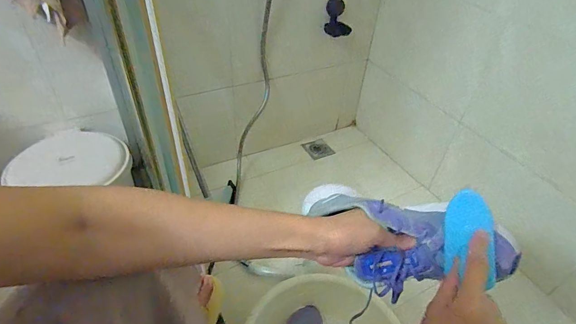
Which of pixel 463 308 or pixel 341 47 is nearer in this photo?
pixel 463 308

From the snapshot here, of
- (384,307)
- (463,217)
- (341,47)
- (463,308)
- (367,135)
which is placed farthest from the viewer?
(367,135)

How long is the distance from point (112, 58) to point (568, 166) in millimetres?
1156

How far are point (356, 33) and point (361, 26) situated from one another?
0.095 ft

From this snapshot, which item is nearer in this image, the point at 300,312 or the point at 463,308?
the point at 463,308

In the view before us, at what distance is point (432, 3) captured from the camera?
107.4 cm

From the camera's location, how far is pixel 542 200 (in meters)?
0.86

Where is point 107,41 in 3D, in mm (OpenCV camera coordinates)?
(-427, -284, 837)

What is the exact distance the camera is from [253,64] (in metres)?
1.09

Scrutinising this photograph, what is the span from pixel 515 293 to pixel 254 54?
40.91 inches

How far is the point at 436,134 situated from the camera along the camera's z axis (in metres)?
1.25

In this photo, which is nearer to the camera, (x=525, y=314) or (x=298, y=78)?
(x=525, y=314)

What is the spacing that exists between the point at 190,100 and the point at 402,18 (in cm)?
75.9

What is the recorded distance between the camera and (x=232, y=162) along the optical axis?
128.9cm

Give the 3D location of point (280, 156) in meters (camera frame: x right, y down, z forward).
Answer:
(-0.028, -0.022, 1.356)

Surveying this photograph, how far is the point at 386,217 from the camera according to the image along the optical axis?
36.1 centimetres

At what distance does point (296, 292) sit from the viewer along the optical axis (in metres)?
0.79

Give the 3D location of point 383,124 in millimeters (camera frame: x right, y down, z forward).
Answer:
(394, -154, 1398)

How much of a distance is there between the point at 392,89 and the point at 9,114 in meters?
1.16

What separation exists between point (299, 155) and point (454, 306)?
3.598 feet

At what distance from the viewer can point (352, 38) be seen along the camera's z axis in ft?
3.85

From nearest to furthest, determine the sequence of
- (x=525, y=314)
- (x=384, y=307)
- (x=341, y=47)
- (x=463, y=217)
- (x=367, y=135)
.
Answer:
(x=463, y=217), (x=384, y=307), (x=525, y=314), (x=341, y=47), (x=367, y=135)

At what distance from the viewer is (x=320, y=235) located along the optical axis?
0.35 meters
